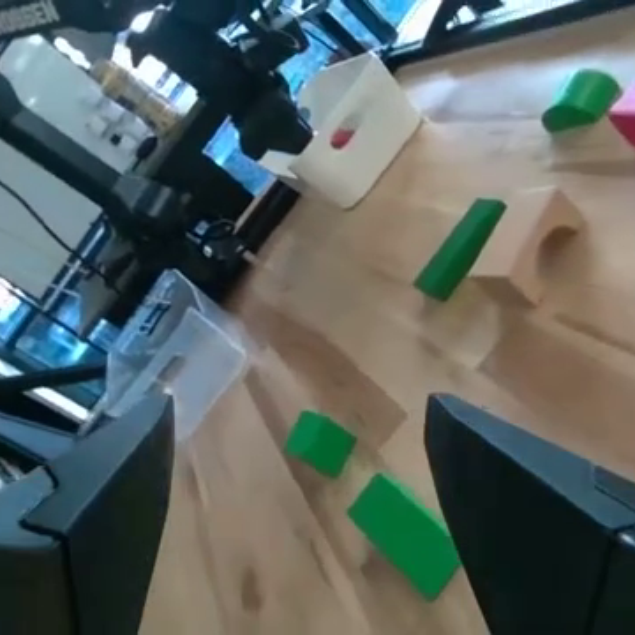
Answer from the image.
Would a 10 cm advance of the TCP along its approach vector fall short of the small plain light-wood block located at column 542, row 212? yes
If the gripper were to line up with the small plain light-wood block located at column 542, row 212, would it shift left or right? right
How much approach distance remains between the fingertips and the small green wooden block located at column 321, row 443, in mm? 215
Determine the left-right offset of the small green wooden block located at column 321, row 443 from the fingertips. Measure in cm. right: 3.2
